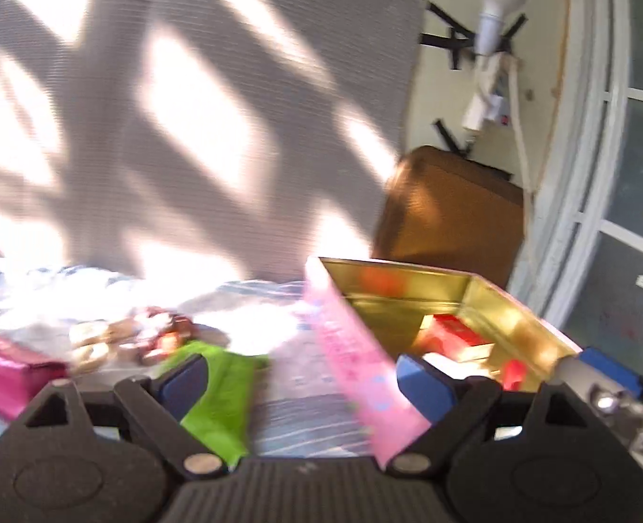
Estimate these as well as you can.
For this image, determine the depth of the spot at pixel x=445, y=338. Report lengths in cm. The spot at pixel x=445, y=338 sits about 43.1 centimetres away.
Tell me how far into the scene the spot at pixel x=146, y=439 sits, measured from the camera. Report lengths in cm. About 6.3 centimetres from the camera.
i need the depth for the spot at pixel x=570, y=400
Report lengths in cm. Close to 7.0 centimetres.
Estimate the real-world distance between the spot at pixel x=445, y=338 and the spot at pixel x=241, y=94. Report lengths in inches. About 15.2 inches.
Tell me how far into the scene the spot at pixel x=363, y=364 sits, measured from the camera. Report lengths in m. Estimated at 0.280 metres.
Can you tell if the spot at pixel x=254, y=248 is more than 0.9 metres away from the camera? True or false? false
